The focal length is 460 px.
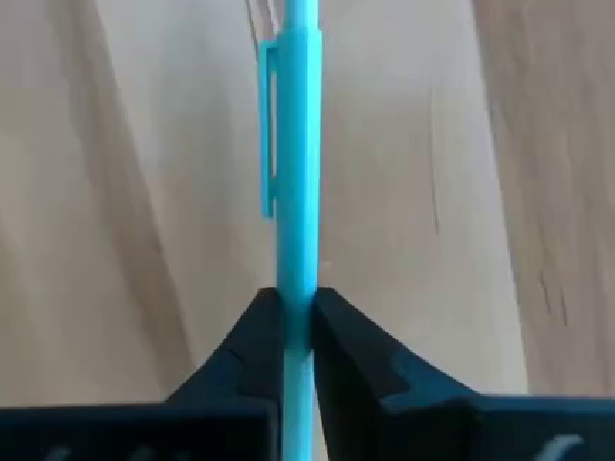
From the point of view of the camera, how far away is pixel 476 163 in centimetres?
11.4

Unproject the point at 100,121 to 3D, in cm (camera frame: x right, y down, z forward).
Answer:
(-5.3, -2.8, 11.1)

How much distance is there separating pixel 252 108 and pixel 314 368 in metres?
0.062

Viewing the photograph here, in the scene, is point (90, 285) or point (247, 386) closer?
point (247, 386)

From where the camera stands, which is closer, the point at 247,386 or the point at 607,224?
the point at 247,386

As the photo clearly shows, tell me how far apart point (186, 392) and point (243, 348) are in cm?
1.5

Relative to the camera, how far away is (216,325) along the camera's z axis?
12.2 centimetres

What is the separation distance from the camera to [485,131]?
112 mm

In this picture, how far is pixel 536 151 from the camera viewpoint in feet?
0.372

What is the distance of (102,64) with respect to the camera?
109 mm

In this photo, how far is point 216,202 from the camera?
0.379ft

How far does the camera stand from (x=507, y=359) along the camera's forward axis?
0.408 ft

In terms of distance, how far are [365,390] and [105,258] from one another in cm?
8.4

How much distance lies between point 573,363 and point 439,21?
9.1 cm

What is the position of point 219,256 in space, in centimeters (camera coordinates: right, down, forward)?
(-2.3, 0.7, 11.9)

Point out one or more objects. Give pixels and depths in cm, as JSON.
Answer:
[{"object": "light-blue pen", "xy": [294, 160], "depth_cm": 9.3}]

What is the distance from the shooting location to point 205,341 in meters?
0.123
